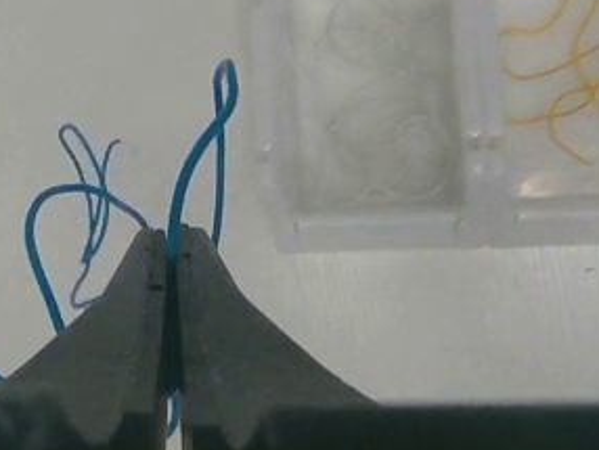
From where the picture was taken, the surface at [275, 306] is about 53.5cm away.
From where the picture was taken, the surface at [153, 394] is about 7.9cm away.
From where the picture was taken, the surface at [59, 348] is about 8.9cm away.
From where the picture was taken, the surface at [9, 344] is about 57.0cm away.
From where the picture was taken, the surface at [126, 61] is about 55.0cm away.
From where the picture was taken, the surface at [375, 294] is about 52.4cm away.
